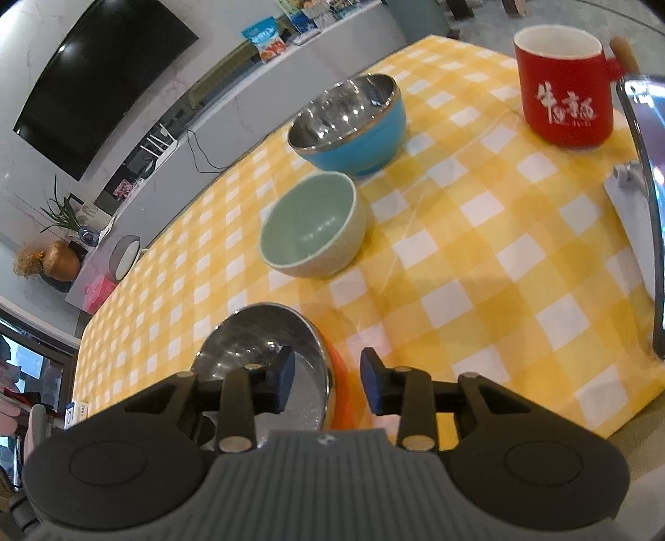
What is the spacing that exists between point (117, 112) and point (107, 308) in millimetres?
1342

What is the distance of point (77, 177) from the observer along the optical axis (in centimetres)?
140.9

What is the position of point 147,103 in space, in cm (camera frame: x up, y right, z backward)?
(96.1, -104.9, -136.0)

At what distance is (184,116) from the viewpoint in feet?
4.904

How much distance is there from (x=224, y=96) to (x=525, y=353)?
1765 millimetres

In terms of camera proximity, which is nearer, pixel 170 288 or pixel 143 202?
pixel 170 288

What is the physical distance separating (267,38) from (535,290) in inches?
67.91

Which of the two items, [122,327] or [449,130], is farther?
[122,327]

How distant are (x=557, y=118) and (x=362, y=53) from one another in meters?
1.496

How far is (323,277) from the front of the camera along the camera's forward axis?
25.0 cm

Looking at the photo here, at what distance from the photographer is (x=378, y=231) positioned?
0.262 meters

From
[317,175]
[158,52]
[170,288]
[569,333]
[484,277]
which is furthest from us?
[158,52]

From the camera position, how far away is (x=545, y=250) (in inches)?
6.83

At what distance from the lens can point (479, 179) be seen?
0.230 m

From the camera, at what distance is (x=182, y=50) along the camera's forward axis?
1.159m

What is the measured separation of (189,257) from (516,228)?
0.426 meters

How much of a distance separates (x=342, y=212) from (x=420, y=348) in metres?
0.134

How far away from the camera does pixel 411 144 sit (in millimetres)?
295

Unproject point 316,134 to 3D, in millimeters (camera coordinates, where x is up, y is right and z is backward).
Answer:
(146, -17, -312)

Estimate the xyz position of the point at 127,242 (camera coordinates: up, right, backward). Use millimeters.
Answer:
(154, -1057, -1363)

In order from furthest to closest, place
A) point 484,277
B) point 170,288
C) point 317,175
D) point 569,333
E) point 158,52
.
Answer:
1. point 158,52
2. point 170,288
3. point 317,175
4. point 484,277
5. point 569,333

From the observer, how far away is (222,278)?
0.357 metres

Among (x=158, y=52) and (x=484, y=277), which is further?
(x=158, y=52)
